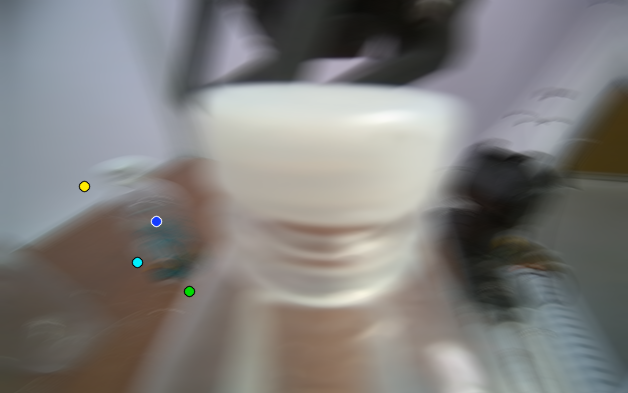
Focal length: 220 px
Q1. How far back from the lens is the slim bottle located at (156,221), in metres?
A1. 0.26 meters

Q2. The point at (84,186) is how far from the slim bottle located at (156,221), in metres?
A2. 0.37 meters

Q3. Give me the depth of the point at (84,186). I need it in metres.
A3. 0.47 meters

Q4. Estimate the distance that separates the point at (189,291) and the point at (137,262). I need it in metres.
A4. 0.12 meters

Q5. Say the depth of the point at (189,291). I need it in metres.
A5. 0.31 meters

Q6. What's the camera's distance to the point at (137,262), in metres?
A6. 0.35 meters

